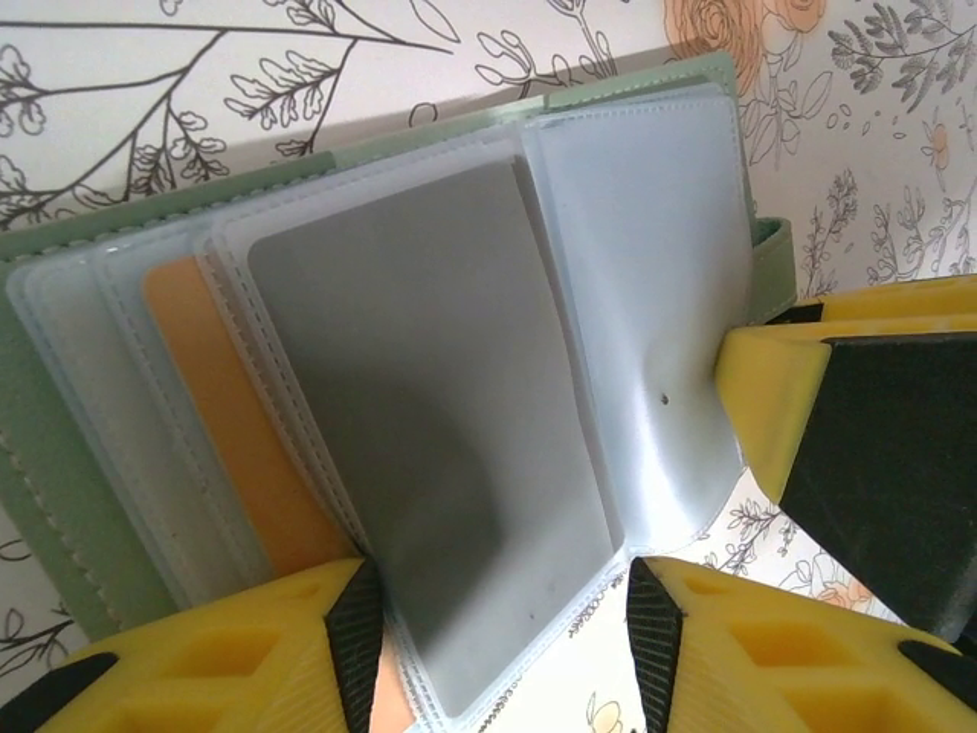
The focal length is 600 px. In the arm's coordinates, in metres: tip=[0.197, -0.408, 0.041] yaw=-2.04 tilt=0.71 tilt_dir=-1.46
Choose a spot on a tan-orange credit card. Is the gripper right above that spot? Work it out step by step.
Tan-orange credit card: at (231, 414)
Going straight down, the gripper lands at: (462, 559)
Offset right in the picture ~ -0.036 m
Offset up in the picture ~ 0.029 m
Picture right, in the arm's axes = (cos(yaw), sin(yaw)) = (cos(-2.04), sin(-2.04)) = (-0.452, -0.892)
Picture up, in the arm's axes = (-sin(yaw), cos(yaw)) = (0.892, -0.452)
Move = offset right * picture right + offset up * picture up = -0.036 * (-0.452, -0.892) + 0.029 * (0.892, -0.452) = (0.042, 0.019) m
Target = tip + move = (0.197, -0.408) + (0.042, 0.019) = (0.239, -0.389) m
Length of the move = sqrt(0.042**2 + 0.019**2) = 0.046 m
Lined up (within 0.02 m)? 0.046 >= 0.02, so no
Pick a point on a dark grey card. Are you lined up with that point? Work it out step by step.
Dark grey card: at (414, 429)
Going straight down, the gripper lands at: (462, 559)
Offset right in the picture ~ -0.009 m
Offset up in the picture ~ 0.024 m
Picture right, in the arm's axes = (cos(yaw), sin(yaw)) = (cos(-2.04), sin(-2.04)) = (-0.452, -0.892)
Picture up, in the arm's axes = (-sin(yaw), cos(yaw)) = (0.892, -0.452)
Move = offset right * picture right + offset up * picture up = -0.009 * (-0.452, -0.892) + 0.024 * (0.892, -0.452) = (0.025, -0.003) m
Target = tip + move = (0.197, -0.408) + (0.025, -0.003) = (0.222, -0.411) m
Length of the move = sqrt(0.025**2 + (-0.003)**2) = 0.025 m
Lined up (within 0.02 m)? 0.025 >= 0.02, so no
